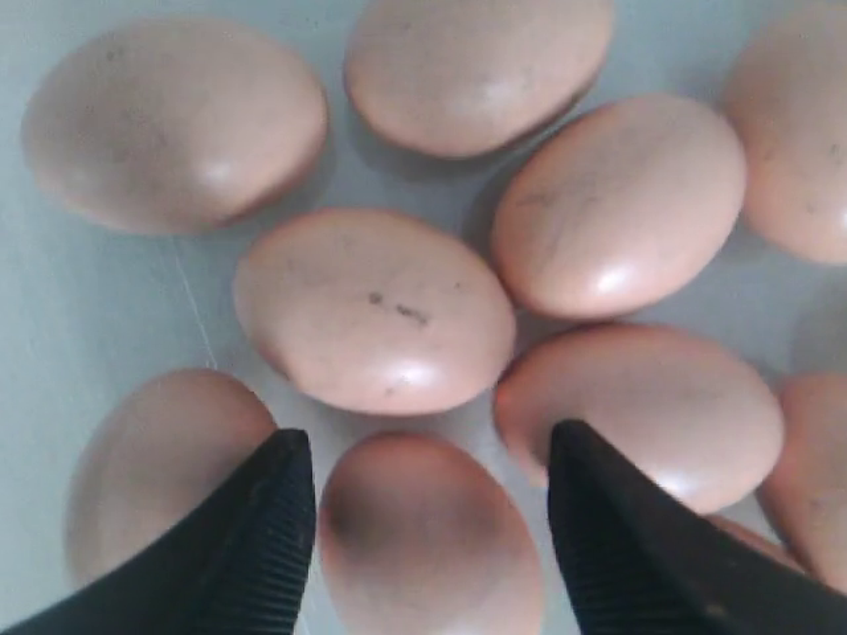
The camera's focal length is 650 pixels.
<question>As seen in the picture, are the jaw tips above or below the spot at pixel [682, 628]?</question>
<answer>above</answer>
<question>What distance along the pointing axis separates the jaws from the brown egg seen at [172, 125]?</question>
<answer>2.1 cm</answer>
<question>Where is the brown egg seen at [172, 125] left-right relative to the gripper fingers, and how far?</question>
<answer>4.6 cm left</answer>
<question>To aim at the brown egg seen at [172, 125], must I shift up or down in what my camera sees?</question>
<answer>up</answer>
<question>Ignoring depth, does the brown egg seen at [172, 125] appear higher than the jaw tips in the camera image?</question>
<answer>yes</answer>
